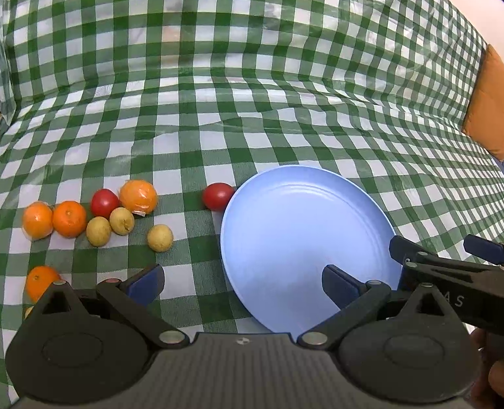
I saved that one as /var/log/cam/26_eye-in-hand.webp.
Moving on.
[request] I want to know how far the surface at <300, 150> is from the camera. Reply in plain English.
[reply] The distance from the camera to the surface at <300, 150> is 0.324 m.
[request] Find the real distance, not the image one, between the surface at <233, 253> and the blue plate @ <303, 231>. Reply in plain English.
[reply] The blue plate @ <303, 231> lies at a distance from the surface at <233, 253> of about 0.082 m.
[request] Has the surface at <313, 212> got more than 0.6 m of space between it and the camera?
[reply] Nope
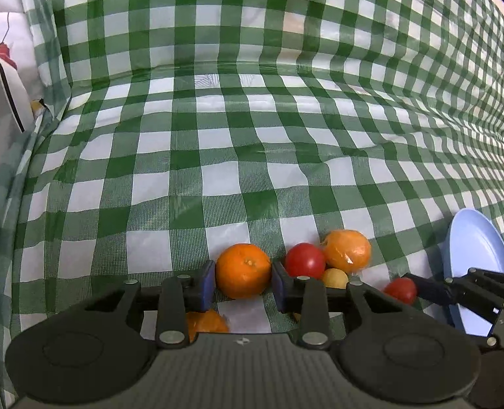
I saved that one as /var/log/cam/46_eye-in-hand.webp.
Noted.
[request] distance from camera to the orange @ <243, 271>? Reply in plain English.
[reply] From where the picture was taken, the orange @ <243, 271> is about 0.136 m away.
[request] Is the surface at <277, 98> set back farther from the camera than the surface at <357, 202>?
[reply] Yep
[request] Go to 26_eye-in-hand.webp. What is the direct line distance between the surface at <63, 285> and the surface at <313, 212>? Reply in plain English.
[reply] The straight-line distance between the surface at <63, 285> and the surface at <313, 212> is 0.245 m.
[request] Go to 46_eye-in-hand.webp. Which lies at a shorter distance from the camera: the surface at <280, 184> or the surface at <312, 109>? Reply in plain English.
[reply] Of the surface at <280, 184> and the surface at <312, 109>, the shallower in depth is the surface at <280, 184>.
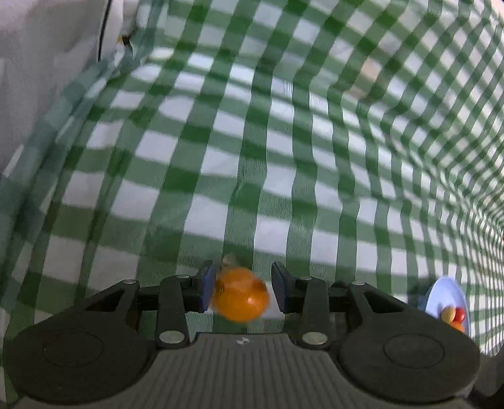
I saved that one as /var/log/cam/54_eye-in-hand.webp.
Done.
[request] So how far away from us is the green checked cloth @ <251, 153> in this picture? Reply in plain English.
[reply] The range from the camera to the green checked cloth @ <251, 153> is 0.240 m.
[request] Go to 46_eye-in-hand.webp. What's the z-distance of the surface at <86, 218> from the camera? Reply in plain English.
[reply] Measured from the camera, the surface at <86, 218> is 0.162 m away.
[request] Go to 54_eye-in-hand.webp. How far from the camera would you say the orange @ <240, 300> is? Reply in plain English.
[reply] Seen from the camera, the orange @ <240, 300> lies at a depth of 0.137 m.
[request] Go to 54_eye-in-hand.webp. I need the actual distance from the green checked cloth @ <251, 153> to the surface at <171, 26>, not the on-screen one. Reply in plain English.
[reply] The direct distance between the green checked cloth @ <251, 153> and the surface at <171, 26> works out to 0.229 m.
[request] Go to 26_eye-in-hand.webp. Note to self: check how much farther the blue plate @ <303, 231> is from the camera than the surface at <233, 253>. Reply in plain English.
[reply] The distance from the camera to the blue plate @ <303, 231> exceeds that to the surface at <233, 253> by 0.040 m.
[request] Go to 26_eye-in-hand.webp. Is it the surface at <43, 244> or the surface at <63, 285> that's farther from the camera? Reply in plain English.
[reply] Of the surface at <43, 244> and the surface at <63, 285>, the more remote from the camera is the surface at <43, 244>.
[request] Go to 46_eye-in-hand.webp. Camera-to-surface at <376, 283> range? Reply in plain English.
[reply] The distance between the lens and the surface at <376, 283> is 0.183 m.
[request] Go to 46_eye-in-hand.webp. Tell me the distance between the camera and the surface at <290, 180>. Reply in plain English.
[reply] The estimated depth of the surface at <290, 180> from the camera is 0.217 m.
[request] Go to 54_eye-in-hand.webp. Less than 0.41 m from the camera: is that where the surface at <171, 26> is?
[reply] Yep
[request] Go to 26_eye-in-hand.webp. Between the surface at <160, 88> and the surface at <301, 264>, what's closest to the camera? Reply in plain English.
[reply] Between the surface at <160, 88> and the surface at <301, 264>, the one more in the foreground is the surface at <301, 264>.
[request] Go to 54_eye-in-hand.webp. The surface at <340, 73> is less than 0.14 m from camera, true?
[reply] Nope
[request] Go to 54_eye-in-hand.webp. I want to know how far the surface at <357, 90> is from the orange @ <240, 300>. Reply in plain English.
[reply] Going straight from the surface at <357, 90> to the orange @ <240, 300> covers 0.367 m.
